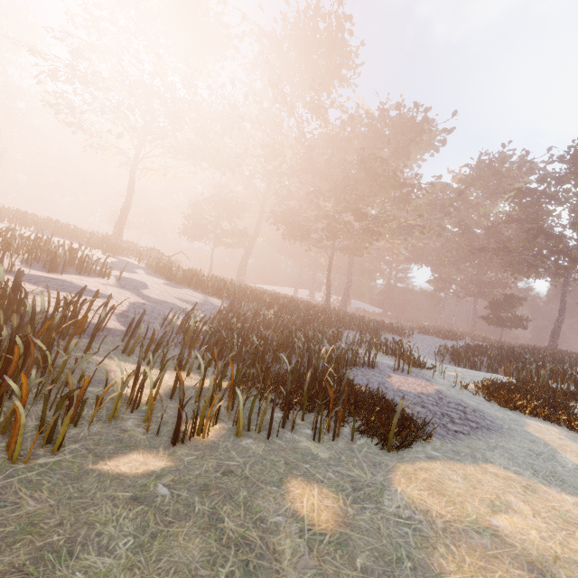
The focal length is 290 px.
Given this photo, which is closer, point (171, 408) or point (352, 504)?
point (352, 504)

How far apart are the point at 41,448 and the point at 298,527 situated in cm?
344

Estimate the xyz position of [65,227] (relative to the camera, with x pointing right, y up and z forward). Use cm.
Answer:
(-1948, 539, 2519)

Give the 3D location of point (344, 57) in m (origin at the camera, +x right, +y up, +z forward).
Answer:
(7.98, 33.26, 41.50)

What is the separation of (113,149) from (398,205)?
38.0 metres

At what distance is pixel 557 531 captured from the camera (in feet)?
13.0

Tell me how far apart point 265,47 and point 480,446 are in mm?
51976

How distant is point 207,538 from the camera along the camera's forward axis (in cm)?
304

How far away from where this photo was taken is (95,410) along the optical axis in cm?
443

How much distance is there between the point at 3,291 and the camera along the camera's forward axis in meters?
6.56

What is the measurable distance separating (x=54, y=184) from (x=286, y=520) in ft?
297

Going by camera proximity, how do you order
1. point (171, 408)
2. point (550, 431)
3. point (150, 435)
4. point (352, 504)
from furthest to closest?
point (550, 431), point (171, 408), point (150, 435), point (352, 504)

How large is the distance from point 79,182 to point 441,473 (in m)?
73.9

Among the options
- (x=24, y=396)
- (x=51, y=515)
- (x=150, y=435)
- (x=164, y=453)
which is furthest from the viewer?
(x=150, y=435)

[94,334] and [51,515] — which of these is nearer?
[51,515]

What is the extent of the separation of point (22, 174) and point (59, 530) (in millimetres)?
93293

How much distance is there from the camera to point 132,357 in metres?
7.14

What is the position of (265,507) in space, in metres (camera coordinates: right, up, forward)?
(-0.30, -2.73, 3.62)

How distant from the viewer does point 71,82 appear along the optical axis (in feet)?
79.0

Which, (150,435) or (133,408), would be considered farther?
(133,408)

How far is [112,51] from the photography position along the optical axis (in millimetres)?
27438

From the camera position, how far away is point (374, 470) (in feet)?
15.8

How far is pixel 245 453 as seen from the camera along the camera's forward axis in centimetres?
471
